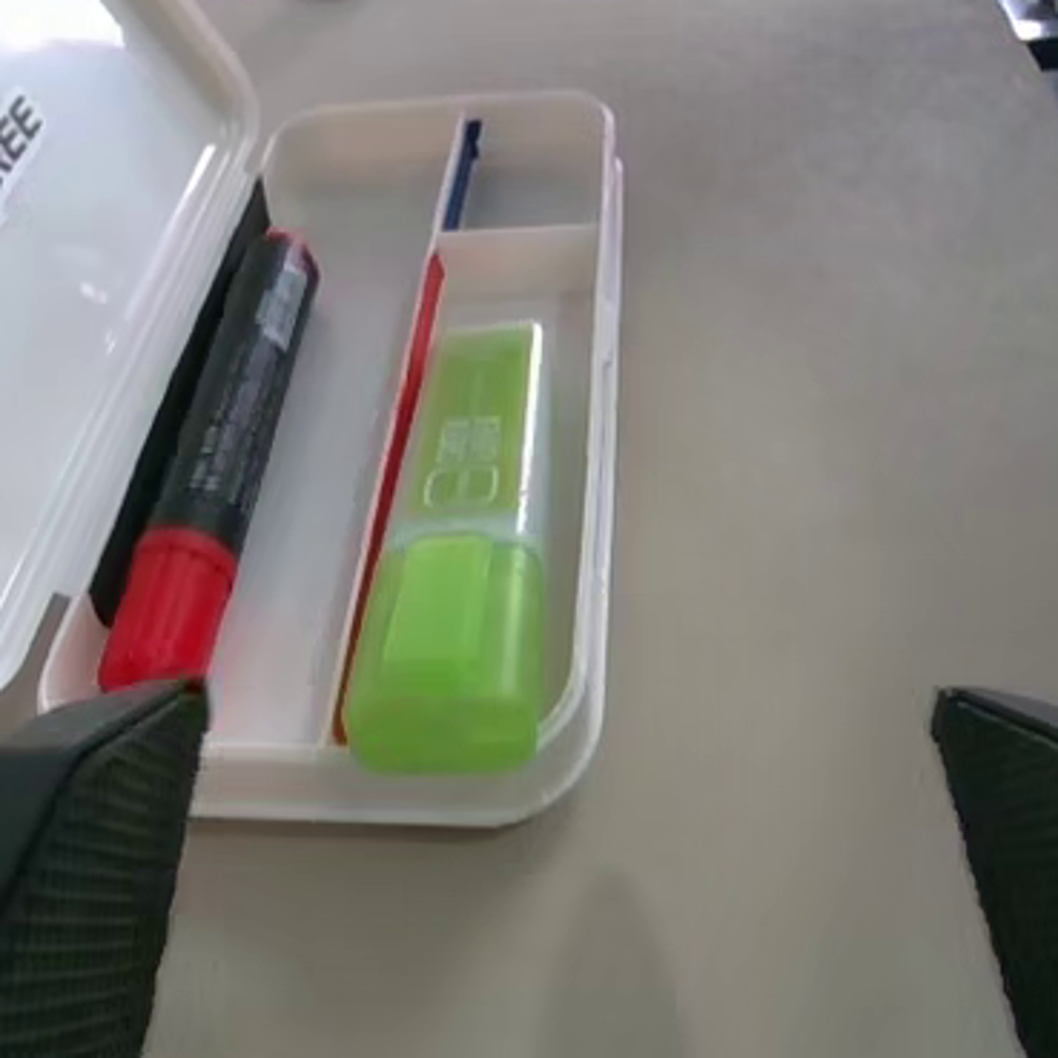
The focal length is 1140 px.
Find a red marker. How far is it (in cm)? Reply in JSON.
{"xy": [184, 569], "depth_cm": 19.0}
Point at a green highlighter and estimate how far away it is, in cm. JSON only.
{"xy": [445, 689], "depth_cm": 15.7}
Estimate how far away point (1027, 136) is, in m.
0.273
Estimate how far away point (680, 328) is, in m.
0.242
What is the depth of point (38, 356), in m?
0.206
